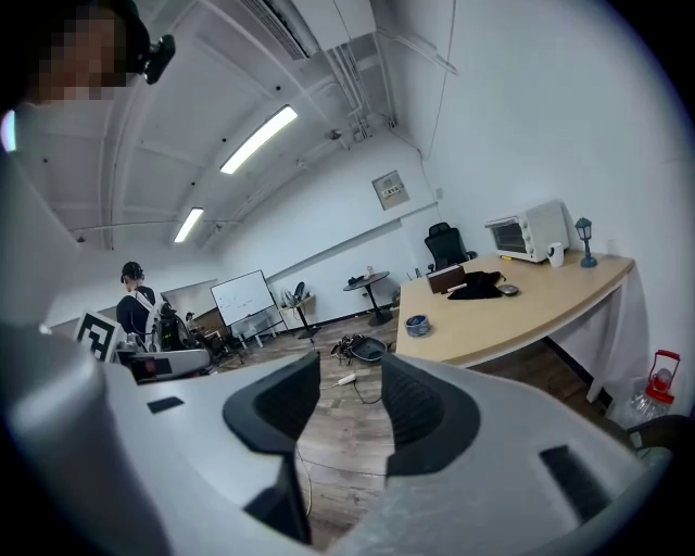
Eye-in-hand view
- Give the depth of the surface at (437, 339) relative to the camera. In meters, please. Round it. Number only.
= 0.47
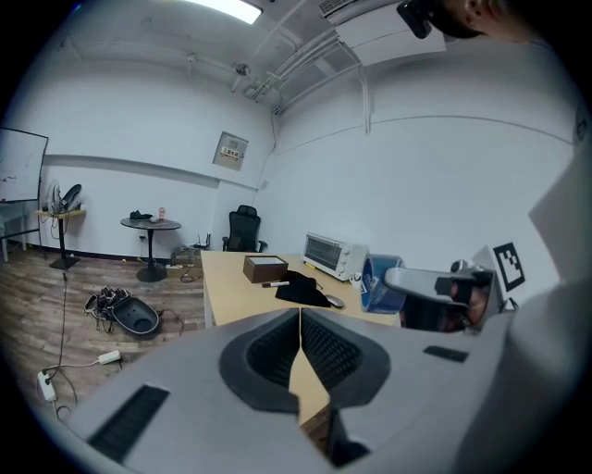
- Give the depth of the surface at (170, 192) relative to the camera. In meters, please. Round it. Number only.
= 1.57
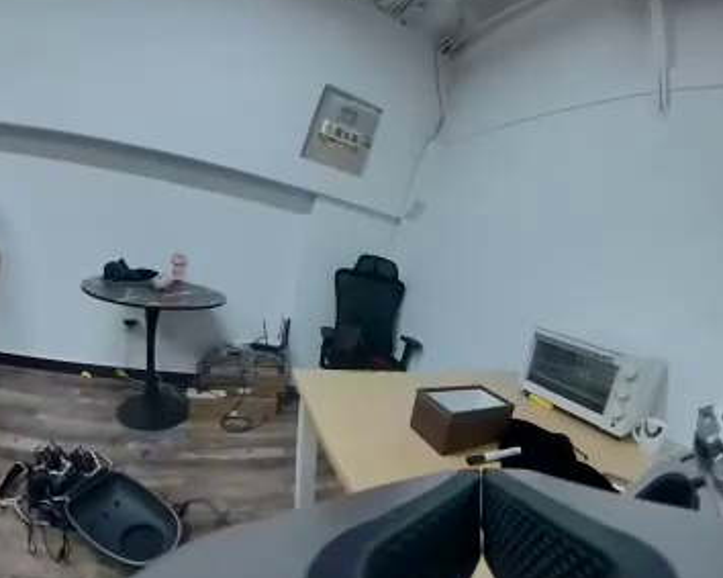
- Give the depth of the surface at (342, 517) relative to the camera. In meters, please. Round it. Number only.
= 0.07
